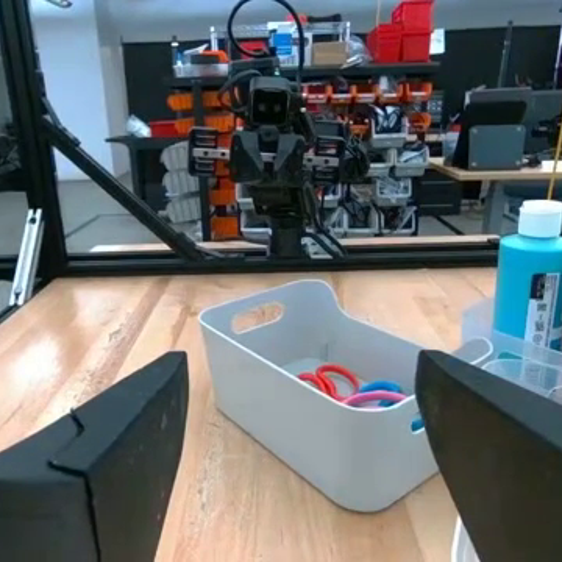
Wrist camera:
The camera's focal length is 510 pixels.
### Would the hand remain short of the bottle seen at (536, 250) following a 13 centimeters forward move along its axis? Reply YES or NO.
YES.

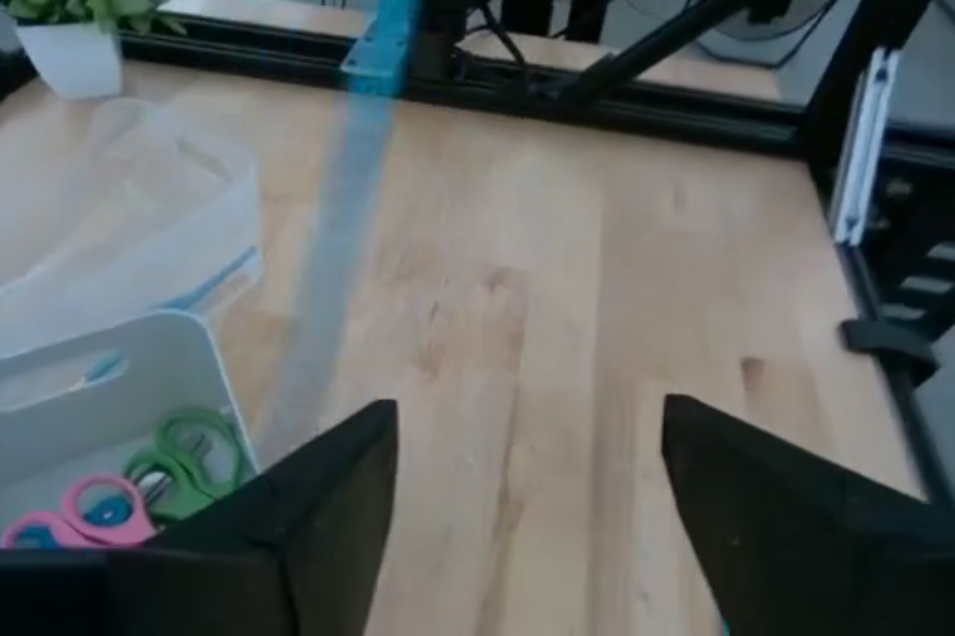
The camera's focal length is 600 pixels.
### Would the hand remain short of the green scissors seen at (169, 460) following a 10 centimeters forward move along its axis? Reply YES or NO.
YES.

